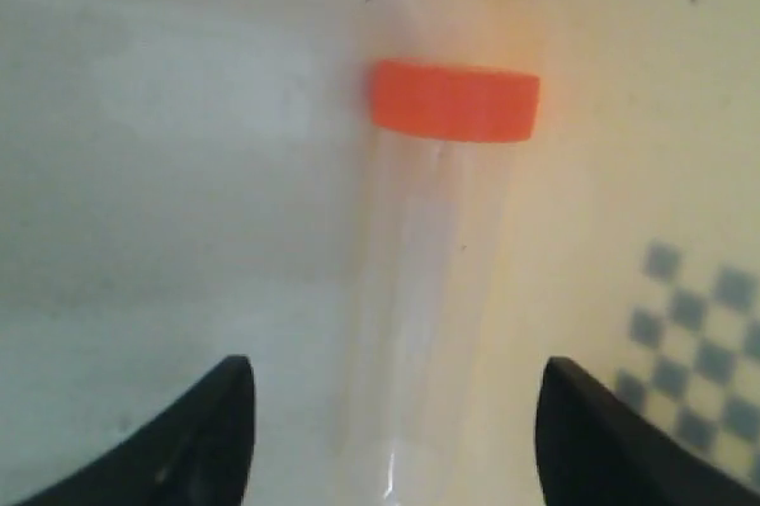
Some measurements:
required end effector move to reach the orange cap: 0.00m right / 0.05m up / 0.02m forward
